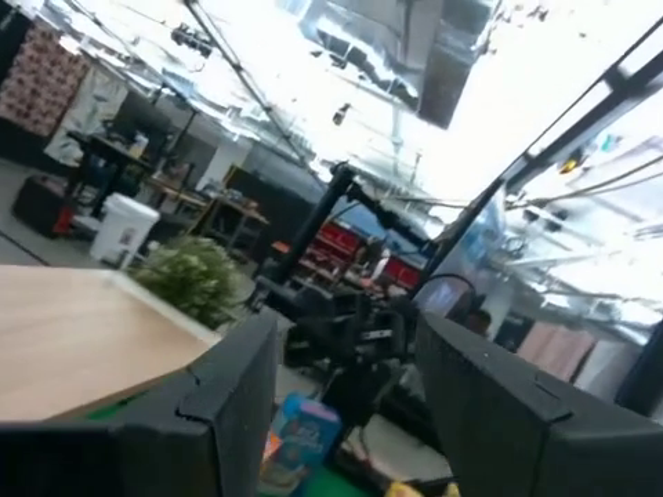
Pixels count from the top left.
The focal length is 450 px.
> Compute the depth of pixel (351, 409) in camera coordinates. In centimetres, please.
about 71.6 cm
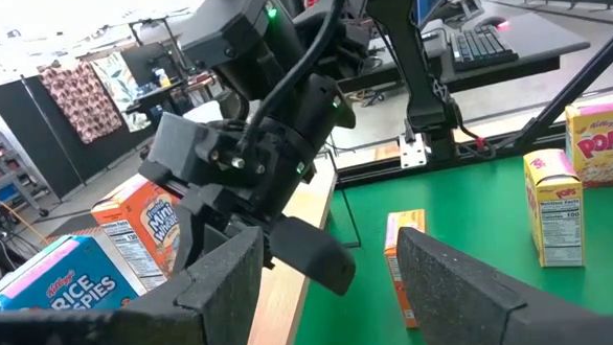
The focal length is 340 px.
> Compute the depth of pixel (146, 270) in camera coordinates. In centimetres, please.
about 35.1 cm
